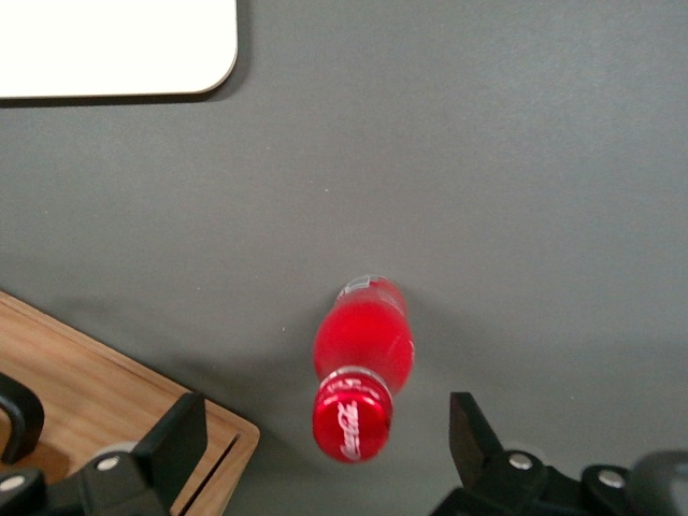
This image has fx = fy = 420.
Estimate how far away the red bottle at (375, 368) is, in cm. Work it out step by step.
Real size: about 4.8 cm
Endpoints: (315, 367), (410, 369)
Apparent size = sqrt((410 - 315)^2 + (369 - 367)^2) = 95 px
Distance from the camera = focal length * real size / apparent size = 420 * 4.8 / 95 = 21.2 cm
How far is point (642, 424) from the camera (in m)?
0.325
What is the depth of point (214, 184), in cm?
31.9
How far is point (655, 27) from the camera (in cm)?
29.1
